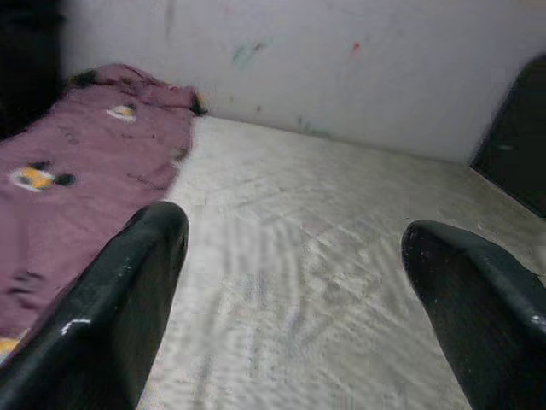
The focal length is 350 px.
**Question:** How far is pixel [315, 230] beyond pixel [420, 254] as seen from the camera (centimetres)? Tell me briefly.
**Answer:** 73.8 centimeters.

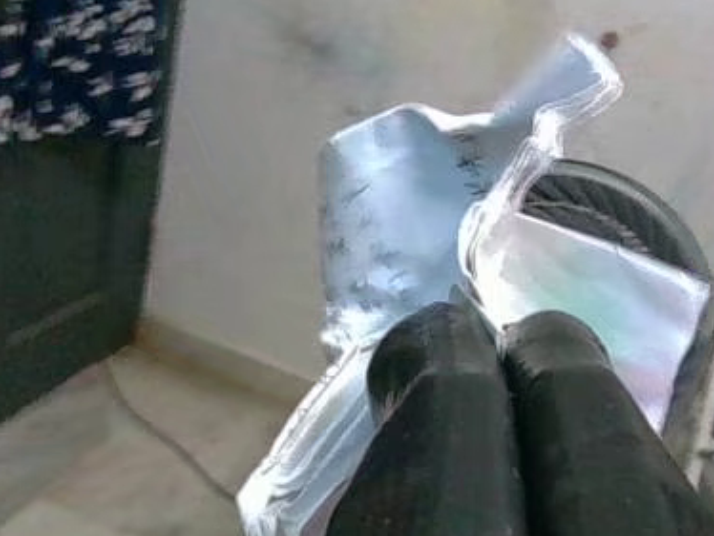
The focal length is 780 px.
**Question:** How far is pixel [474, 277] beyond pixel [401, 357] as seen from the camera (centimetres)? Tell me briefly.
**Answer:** 2.9 centimeters.

